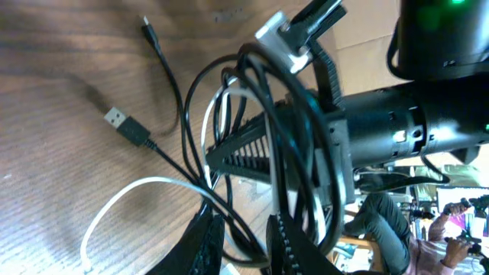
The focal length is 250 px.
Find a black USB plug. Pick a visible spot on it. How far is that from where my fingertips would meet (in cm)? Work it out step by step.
Where the fingertips would meet: pixel (243, 225), depth ≈ 9.5 cm
Black USB plug: pixel (126, 124), depth ≈ 22.2 cm
Forward = object depth - fingertip depth = 22.2 - 9.5 = 12.7 cm
Right of the fingertips ≈ -10.7 cm
Down from the fingertips ≈ -4.5 cm
Distance = √(forward² + right² + down²) = √(12.7² + (-10.7)² + (-4.5)²) = 17.2 cm
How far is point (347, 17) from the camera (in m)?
0.738
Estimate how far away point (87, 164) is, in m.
0.201
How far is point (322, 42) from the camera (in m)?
0.678
